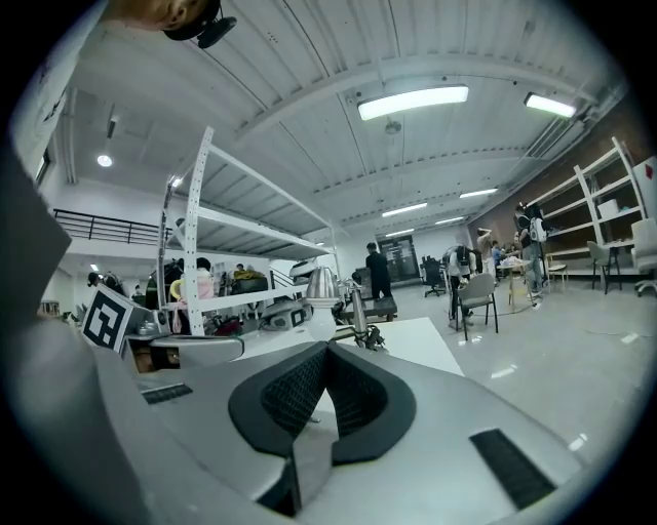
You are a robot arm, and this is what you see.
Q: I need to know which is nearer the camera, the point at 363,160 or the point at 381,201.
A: point at 363,160
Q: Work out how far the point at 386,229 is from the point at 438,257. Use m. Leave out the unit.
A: 2.03
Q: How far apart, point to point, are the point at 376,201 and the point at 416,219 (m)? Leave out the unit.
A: 1.91
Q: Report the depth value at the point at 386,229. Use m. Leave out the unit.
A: 5.09
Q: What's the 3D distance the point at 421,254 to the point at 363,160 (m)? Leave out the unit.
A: 3.79
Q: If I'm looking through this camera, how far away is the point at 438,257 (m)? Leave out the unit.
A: 4.52
